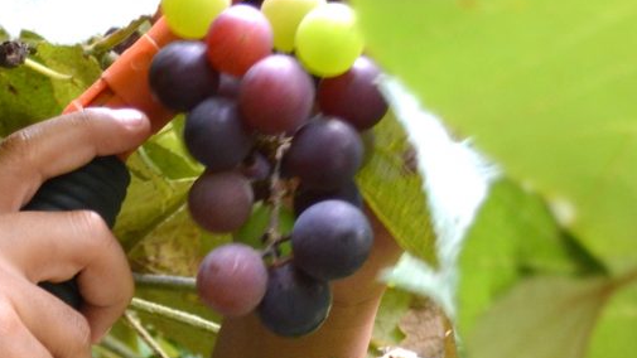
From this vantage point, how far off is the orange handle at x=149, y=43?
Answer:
about 60.2 centimeters
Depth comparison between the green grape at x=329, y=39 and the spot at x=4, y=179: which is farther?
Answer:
the spot at x=4, y=179
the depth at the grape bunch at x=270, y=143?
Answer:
about 56.2 centimeters
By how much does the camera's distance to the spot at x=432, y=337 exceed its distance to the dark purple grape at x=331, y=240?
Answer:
about 24.0 centimeters
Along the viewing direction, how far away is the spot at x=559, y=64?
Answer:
about 37.5 centimeters
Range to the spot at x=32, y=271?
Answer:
about 63.0 centimeters
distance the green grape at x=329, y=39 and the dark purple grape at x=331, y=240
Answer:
about 5.3 centimeters
